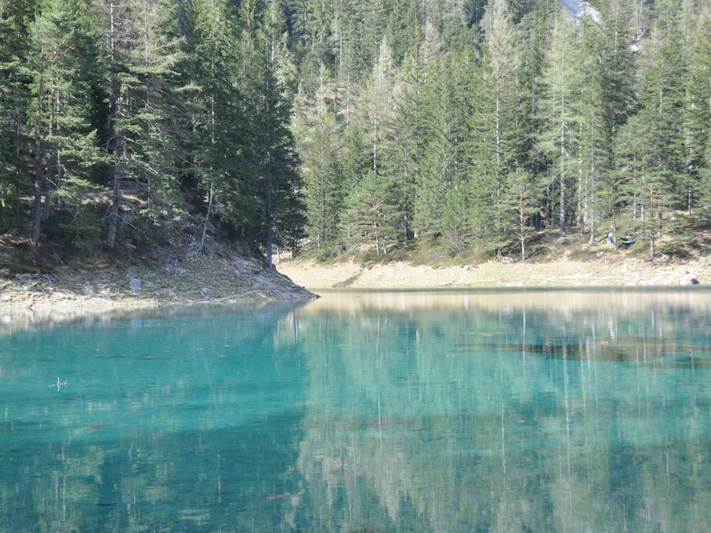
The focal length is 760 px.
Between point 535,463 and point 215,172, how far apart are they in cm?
3704

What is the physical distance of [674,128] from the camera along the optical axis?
6892cm

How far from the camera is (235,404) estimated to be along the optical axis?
41.1 ft

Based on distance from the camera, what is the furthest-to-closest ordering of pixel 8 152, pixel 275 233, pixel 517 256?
1. pixel 517 256
2. pixel 275 233
3. pixel 8 152

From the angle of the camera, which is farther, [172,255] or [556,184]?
[556,184]

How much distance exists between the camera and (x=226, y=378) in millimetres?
15269

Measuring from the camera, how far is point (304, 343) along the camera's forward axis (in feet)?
69.6

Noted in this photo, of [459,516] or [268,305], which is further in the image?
[268,305]

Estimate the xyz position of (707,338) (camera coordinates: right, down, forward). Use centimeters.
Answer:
(957, 195, 2065)

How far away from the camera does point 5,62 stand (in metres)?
36.8

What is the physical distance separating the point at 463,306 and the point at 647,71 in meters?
45.4

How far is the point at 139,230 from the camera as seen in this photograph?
39.8 m

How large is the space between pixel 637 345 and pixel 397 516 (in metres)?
14.1

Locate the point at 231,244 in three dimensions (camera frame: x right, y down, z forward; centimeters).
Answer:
(-799, -139, 4878)

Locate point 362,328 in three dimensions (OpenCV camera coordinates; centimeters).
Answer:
(24, 212, 2580)

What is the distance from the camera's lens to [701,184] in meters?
63.1

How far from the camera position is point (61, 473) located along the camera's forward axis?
8381 millimetres

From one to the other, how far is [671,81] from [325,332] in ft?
194

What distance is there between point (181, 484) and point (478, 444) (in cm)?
368

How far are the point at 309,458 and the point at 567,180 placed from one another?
72.6m

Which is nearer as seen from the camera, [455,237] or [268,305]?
[268,305]

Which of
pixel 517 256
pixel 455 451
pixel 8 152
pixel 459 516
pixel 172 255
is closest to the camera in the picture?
pixel 459 516

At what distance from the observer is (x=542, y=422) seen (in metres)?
10.7
